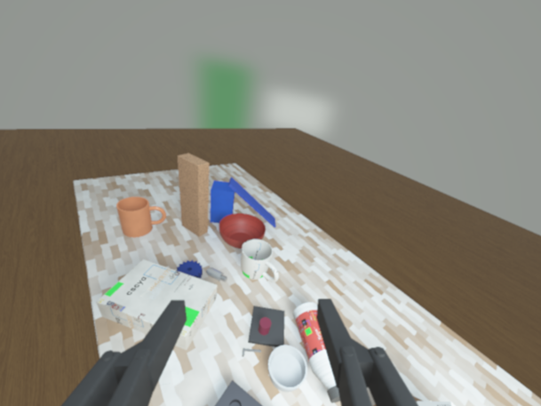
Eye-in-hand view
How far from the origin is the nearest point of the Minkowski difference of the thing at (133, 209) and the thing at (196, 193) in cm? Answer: About 4cm
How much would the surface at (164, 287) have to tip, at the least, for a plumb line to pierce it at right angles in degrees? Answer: About 0 deg
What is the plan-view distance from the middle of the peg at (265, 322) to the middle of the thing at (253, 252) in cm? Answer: About 15cm
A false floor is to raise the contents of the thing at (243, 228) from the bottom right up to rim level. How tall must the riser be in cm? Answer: About 5cm
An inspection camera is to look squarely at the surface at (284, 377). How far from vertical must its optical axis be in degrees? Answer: About 0 deg
